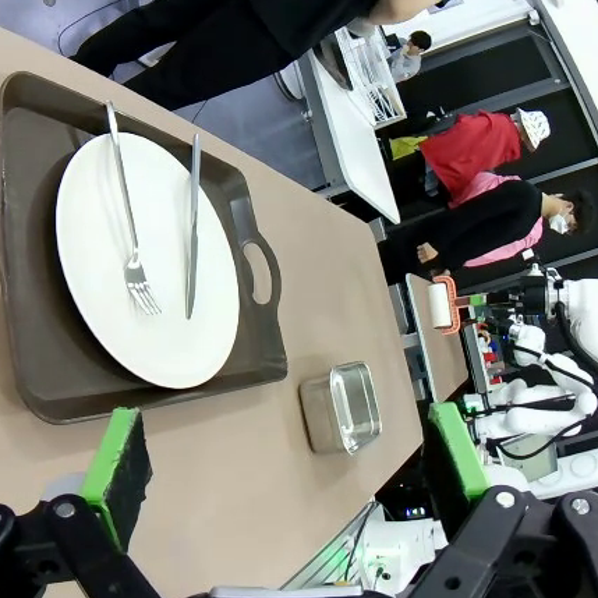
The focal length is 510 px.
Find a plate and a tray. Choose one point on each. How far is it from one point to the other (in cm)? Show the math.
Plate: at (173, 350), depth ≈ 46.5 cm
Tray: at (71, 381), depth ≈ 36.8 cm
Offset in the image plane ≈ 6.4 cm
Depth offset = 46.5 − 36.8 = 9.7 cm
Distance = √(offset in the image plane² + depth offset²) = √(6.4² + 9.7²) = 11.6 cm
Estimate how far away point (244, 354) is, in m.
0.59
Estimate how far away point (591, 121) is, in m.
3.66
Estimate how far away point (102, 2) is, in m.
1.81
